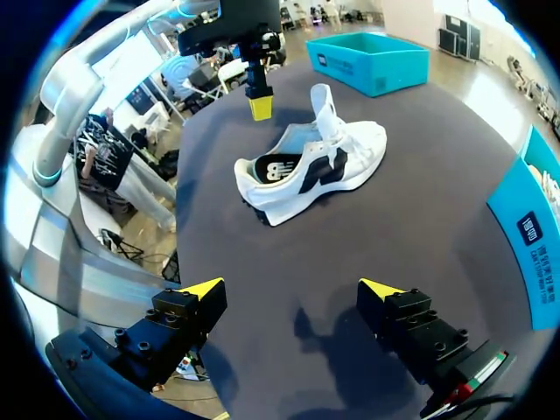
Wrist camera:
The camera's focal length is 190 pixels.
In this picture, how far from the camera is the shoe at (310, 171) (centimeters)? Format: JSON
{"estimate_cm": 26.1}

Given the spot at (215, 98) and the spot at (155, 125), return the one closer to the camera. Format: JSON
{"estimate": "spot at (215, 98)"}

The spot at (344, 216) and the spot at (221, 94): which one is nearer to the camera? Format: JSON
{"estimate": "spot at (344, 216)"}

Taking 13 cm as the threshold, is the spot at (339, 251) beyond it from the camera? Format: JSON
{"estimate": true}

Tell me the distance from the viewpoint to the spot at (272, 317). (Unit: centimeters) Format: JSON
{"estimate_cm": 25.8}

